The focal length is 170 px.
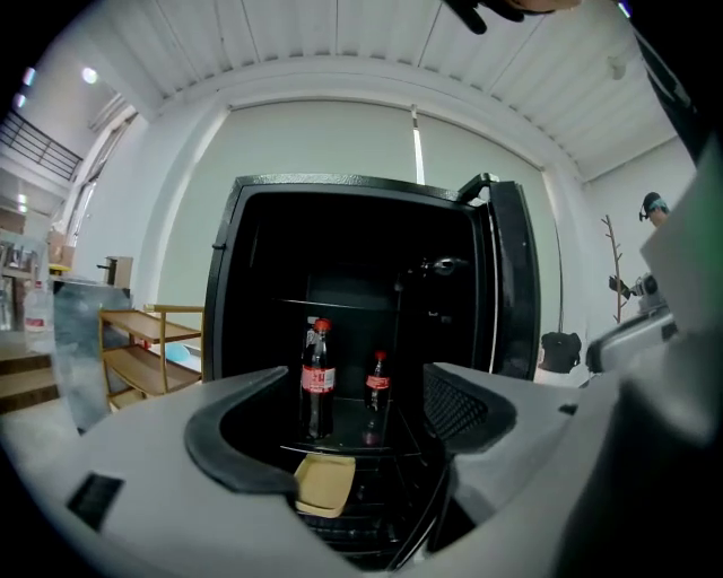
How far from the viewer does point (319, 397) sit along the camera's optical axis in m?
0.267

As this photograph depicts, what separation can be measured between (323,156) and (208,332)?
4.159 feet

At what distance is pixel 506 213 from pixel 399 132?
1488 millimetres

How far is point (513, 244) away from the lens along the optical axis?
0.154m

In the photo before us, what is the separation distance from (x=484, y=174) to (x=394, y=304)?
1.300ft

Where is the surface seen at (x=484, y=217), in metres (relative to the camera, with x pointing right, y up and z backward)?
(0.174, 0.099, -0.200)

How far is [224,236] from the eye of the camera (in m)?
0.186

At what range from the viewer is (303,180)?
19.9 cm

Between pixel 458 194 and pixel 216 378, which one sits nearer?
pixel 216 378

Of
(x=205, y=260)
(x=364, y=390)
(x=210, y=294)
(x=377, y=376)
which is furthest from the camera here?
(x=205, y=260)

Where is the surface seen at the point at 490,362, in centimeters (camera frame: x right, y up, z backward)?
(15.8, -9.2, -16.7)

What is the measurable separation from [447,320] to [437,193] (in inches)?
7.47

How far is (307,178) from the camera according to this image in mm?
200

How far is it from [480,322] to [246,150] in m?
1.678

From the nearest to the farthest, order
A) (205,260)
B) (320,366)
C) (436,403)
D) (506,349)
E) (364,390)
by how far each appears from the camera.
(436,403)
(506,349)
(320,366)
(364,390)
(205,260)

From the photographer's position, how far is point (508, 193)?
0.513 feet

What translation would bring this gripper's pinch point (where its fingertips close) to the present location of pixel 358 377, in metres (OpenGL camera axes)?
(-0.013, -0.216, -0.360)

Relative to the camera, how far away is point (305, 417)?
27.2 centimetres

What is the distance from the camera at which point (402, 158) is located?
1.052 m

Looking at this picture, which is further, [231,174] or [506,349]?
[231,174]

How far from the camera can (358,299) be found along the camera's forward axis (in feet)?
1.644

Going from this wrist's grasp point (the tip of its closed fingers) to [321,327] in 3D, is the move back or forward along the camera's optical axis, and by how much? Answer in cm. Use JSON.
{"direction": "forward", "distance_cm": 18.3}

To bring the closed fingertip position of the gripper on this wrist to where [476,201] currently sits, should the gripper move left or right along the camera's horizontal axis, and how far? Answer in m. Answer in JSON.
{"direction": "right", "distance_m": 0.163}

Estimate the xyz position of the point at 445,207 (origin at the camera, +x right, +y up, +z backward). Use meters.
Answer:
(0.115, 0.108, -0.204)

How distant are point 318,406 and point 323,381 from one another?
60mm

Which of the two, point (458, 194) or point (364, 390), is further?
point (364, 390)

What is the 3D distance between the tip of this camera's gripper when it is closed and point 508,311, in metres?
0.165
